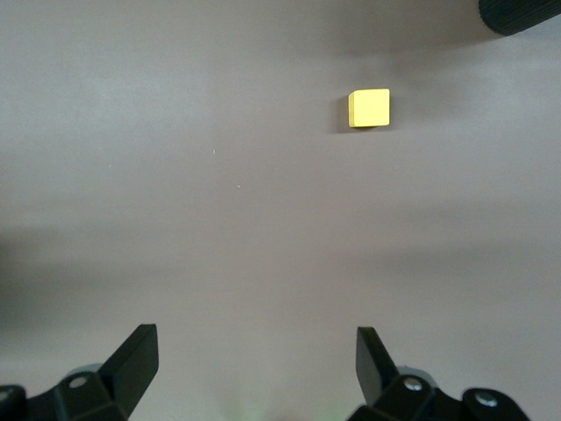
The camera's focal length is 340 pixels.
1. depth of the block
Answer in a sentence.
The block sits about 18.6 in away.
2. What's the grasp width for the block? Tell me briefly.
Probably around 2.3 in.
